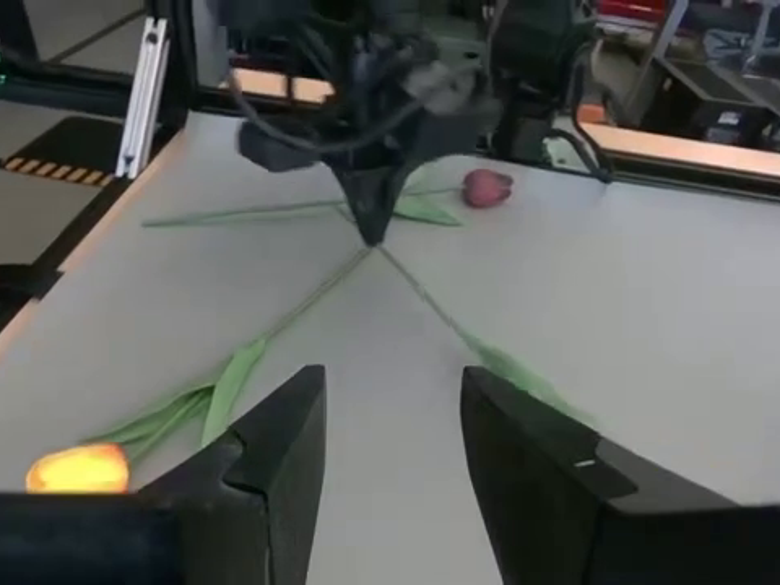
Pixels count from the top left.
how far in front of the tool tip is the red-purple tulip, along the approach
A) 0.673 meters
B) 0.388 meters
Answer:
B
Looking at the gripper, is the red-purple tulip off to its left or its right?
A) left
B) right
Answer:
B
